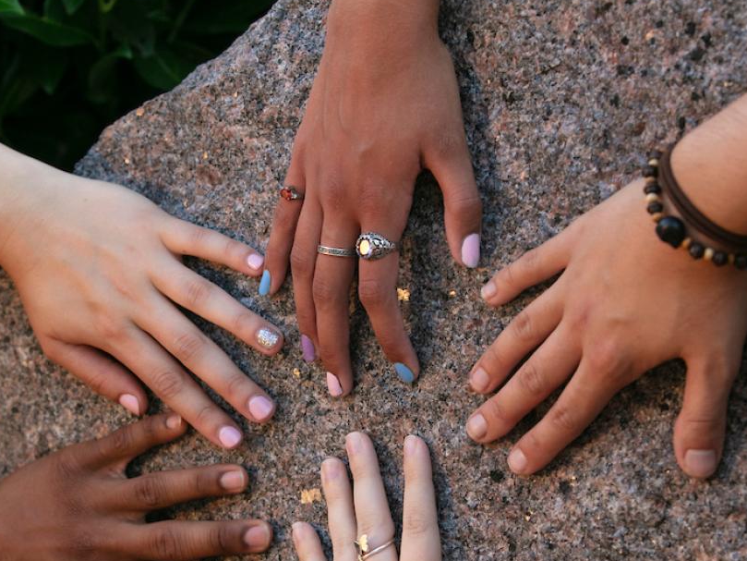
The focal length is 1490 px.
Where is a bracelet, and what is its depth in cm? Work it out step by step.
Pixel: (691, 219)
Edges: (643, 173), (744, 268)
Span in pixels = sqrt((744 - 643)**2 + (268 - 173)**2) = 139 px
Real span ~ 6.5 cm
Depth = focal length * real span / span in pixels = 1490 * 6.5 / 139 = 69.7 cm
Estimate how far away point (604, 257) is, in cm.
73.1
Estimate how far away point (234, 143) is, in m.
0.88
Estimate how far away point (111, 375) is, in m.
0.89
